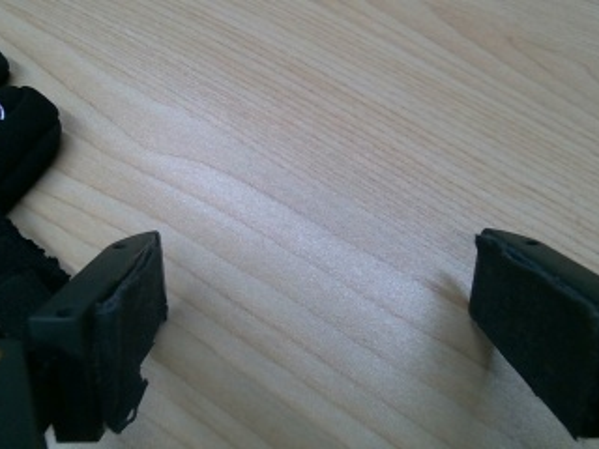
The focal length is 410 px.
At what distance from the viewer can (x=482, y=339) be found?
0.10 m

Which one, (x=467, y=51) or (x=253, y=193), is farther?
(x=467, y=51)

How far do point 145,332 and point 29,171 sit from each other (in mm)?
72

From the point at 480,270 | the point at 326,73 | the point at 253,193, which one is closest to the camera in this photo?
the point at 480,270

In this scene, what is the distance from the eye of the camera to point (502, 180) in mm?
125

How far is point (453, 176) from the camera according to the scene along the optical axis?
125 mm

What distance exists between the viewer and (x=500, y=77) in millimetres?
144

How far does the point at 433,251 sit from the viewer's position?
113mm

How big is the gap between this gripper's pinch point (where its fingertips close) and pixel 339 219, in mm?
11

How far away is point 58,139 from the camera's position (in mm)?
123

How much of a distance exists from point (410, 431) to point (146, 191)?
94 mm

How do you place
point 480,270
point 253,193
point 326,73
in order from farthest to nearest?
point 326,73
point 253,193
point 480,270

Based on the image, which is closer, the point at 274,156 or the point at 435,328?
the point at 435,328

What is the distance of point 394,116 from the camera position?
135mm

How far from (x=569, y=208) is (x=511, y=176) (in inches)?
0.71

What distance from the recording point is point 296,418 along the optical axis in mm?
93

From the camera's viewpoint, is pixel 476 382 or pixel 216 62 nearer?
pixel 476 382

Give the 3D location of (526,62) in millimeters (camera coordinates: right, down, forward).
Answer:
(81, -58, 148)

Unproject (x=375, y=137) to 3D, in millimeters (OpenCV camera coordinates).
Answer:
(24, -28, 131)

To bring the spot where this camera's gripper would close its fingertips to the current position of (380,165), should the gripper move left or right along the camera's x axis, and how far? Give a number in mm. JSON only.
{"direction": "right", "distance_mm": 21}

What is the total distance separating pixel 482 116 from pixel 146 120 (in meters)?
0.11

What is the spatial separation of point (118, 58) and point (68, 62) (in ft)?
0.06

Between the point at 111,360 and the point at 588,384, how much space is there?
0.07 meters

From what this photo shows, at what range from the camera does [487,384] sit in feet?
0.32

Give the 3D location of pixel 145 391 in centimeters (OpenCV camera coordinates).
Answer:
(-3.6, 4.0, 9.4)

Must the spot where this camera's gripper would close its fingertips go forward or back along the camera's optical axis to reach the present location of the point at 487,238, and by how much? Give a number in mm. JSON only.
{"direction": "back", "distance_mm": 28}

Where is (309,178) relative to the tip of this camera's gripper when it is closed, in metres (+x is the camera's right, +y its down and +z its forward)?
(-0.001, -0.020, 0.010)
